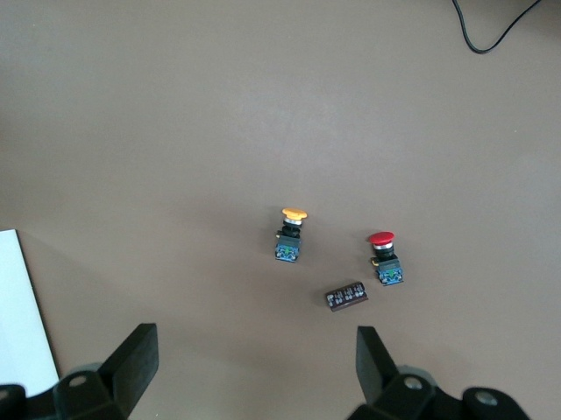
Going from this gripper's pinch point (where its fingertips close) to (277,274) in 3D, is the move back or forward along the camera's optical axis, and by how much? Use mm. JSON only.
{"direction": "forward", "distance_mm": 394}

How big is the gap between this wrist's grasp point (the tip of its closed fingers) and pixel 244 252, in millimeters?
397

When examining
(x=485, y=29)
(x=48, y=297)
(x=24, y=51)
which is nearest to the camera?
(x=485, y=29)

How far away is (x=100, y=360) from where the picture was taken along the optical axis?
0.593 meters

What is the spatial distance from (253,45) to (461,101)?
329 millimetres

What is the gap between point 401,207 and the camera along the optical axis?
1.754ft

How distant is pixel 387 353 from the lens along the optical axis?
0.121 meters

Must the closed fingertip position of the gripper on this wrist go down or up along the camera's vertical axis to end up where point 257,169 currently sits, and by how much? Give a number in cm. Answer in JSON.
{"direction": "up", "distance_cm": 12.7}

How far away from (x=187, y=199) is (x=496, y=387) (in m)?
0.601

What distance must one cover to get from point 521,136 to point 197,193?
51.1 centimetres

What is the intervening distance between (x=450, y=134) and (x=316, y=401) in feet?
1.617

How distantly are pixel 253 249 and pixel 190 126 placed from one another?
22.2cm

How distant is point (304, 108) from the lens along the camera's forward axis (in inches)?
20.68

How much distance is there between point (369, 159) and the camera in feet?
1.736

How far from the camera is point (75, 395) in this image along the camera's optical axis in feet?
0.332

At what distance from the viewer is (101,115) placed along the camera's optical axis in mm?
543

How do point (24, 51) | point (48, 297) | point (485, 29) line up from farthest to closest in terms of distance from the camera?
point (48, 297) > point (24, 51) > point (485, 29)

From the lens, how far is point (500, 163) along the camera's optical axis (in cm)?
51.9

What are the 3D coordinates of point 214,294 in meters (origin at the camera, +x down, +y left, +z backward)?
(0.139, 0.114, -0.568)

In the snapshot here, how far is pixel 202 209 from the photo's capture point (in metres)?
0.553

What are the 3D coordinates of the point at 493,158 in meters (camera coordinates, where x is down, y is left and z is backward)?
(-0.081, -0.326, -0.518)

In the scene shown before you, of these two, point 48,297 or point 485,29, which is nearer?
point 485,29

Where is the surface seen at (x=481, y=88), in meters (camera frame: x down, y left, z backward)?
(-0.186, -0.301, -0.508)

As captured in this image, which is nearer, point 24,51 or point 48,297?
point 24,51

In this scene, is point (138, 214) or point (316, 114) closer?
point (316, 114)

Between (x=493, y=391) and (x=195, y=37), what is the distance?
0.567 metres

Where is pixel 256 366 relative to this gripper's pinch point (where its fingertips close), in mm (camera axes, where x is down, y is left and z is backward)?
(206, 34, -415)
